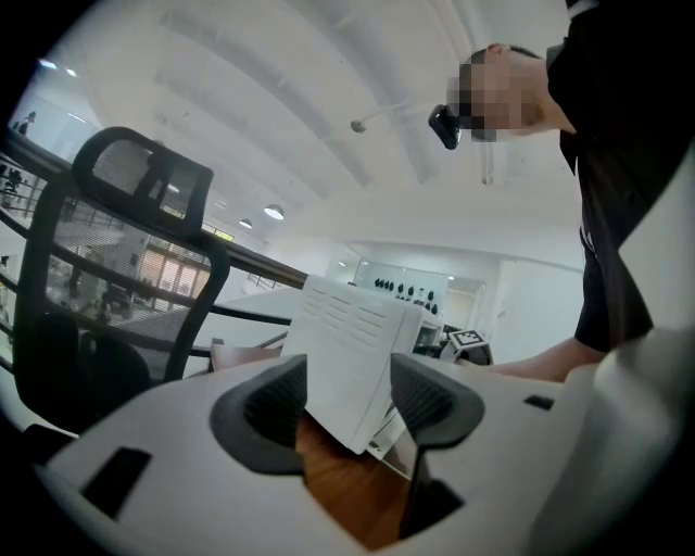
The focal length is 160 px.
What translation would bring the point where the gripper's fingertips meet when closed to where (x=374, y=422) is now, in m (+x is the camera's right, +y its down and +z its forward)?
(0.030, 0.158, 0.076)

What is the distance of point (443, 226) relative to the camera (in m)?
2.32

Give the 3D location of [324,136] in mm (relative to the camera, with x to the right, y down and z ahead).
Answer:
(-451, -2664, 2539)

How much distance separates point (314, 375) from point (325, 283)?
17.4 centimetres

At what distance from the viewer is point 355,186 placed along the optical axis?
371.1 cm

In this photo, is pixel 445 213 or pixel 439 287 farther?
pixel 439 287

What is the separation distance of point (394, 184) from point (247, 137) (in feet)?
11.43

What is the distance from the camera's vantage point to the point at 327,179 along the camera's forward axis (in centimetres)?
375.5

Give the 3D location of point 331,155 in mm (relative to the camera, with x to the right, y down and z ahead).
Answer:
(-338, -2527, 2976)

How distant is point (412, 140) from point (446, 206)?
1.26 m

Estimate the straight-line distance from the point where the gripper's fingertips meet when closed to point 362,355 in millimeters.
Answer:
135

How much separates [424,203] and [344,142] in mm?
1923

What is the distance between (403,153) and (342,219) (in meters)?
1.99

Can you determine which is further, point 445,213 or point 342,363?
point 445,213

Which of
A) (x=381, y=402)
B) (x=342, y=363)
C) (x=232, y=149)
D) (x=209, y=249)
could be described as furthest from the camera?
(x=232, y=149)

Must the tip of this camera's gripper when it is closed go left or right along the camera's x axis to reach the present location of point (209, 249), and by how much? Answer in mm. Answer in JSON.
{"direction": "left", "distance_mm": 323}

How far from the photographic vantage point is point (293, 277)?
668mm

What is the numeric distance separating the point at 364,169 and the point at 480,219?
254.2 centimetres

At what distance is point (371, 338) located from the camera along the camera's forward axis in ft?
0.75

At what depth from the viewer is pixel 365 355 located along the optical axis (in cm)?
22.5

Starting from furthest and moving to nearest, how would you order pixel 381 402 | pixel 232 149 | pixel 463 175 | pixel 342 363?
pixel 232 149
pixel 463 175
pixel 342 363
pixel 381 402

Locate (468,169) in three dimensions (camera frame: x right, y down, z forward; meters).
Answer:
(2.065, -1.816, 2.126)

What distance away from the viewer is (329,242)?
407.2 cm

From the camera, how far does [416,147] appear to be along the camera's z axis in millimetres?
2242

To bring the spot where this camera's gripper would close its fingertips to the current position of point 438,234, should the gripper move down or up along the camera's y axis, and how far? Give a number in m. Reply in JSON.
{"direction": "up", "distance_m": 0.714}

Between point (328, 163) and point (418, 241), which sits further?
point (328, 163)

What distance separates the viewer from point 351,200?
3.85 m
